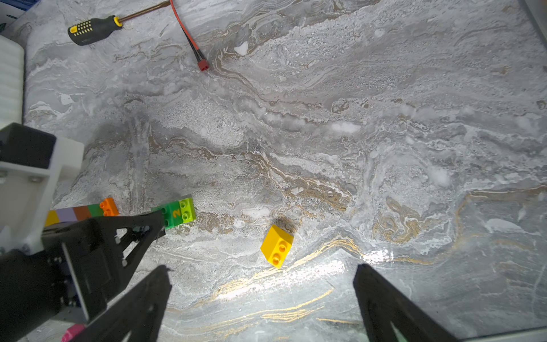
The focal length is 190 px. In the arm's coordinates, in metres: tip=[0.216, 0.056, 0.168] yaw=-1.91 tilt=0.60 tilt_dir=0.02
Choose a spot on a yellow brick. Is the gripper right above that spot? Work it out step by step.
Yellow brick: at (276, 245)
Spot straight below the gripper: (294, 221)
Gap right in the picture ≈ -0.019 m
Gap up in the picture ≈ -0.022 m
Picture right, in the arm's axes = (cos(yaw), sin(yaw)) = (cos(-1.91), sin(-1.91)) = (-0.333, -0.943)
Picture up, in the arm's axes = (-sin(yaw), cos(yaw)) = (0.943, -0.333)
Move = gap right × picture right + gap up × picture up = -0.019 × (-0.333, -0.943) + (-0.022) × (0.943, -0.333) = (-0.014, 0.025) m
Goal = tip + move = (0.216, 0.056) + (-0.014, 0.025) = (0.202, 0.081) m
Length of the move = √((-0.014)² + 0.025²) = 0.029 m
Lined up (within 0.02 m)? 0.029 ≥ 0.02, so no
